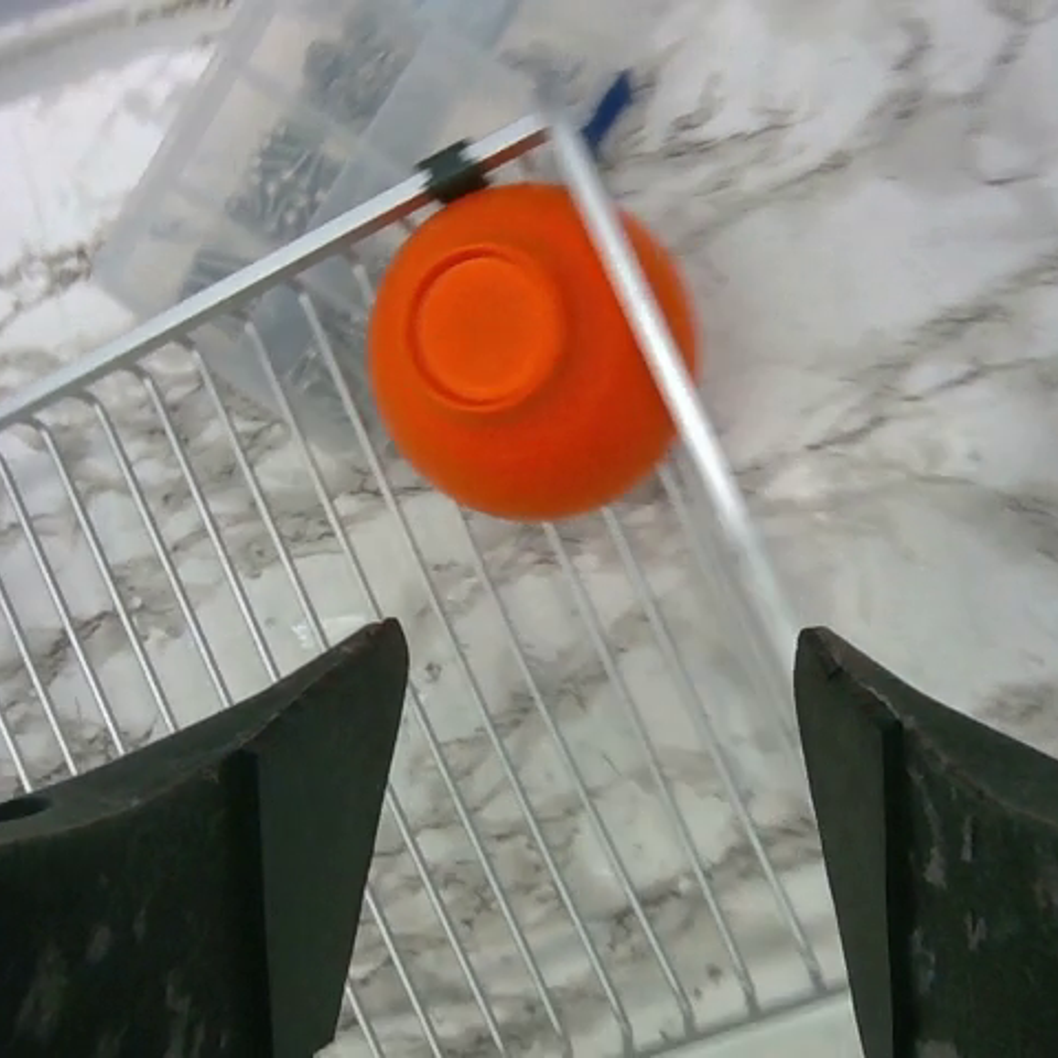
- the glossy orange round bowl @ (x=519, y=397) how wide
- 3in.
- The glossy orange round bowl @ (x=519, y=397) or the dish rack @ (x=596, y=880), farther from camera?
[a] the dish rack
[b] the glossy orange round bowl
- [a] the dish rack
